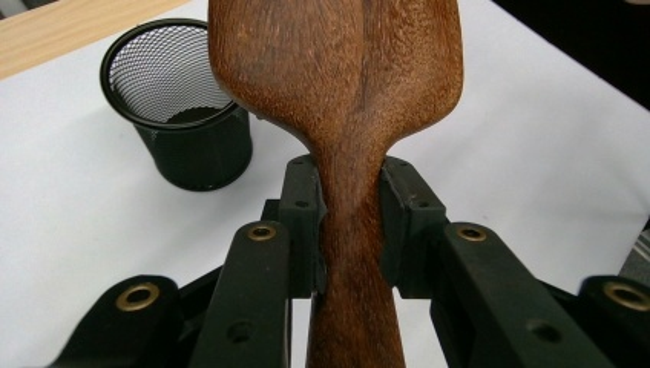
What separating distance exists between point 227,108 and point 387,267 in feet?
0.489

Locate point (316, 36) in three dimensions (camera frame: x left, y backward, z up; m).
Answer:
(0.003, -0.104, 0.046)

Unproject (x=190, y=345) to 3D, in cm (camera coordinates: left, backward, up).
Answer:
(2.6, -6.4, -3.1)

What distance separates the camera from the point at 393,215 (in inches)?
3.45

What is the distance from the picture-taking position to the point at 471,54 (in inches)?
15.73

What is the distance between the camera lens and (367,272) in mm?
92

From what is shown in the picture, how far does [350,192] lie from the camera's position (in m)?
0.101

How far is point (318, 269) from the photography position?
8.8 cm

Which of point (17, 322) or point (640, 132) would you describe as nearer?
point (17, 322)

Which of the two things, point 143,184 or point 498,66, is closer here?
point 143,184

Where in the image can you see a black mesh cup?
(178, 108)

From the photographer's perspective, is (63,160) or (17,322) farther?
(63,160)

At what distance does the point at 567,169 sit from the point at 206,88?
367 millimetres

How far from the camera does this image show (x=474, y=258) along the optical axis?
0.216ft

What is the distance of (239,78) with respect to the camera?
0.341ft

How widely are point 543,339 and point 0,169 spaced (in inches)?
14.05

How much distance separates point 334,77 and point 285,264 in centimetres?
6.4

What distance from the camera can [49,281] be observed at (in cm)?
23.1
